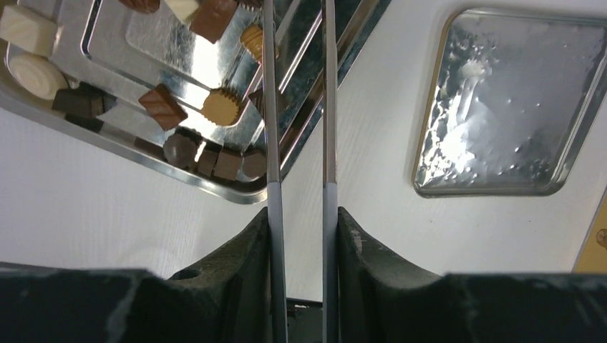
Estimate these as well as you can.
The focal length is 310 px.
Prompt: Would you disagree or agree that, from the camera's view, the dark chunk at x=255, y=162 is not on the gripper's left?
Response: disagree

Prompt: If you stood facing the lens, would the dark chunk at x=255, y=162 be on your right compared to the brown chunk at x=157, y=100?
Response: no

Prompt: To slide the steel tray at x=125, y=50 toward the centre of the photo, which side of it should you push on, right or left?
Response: left

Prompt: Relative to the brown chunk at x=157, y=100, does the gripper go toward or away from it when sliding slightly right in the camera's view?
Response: away from

